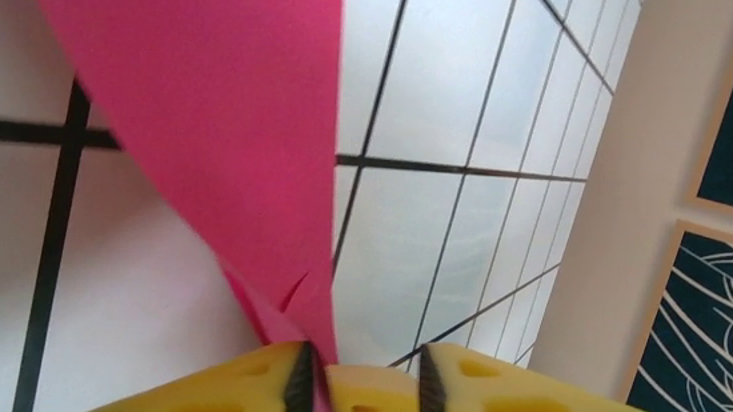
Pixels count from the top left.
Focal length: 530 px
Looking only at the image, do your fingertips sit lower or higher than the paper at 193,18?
lower
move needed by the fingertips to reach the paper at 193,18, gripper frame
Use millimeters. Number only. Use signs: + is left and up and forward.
34, 54, 38
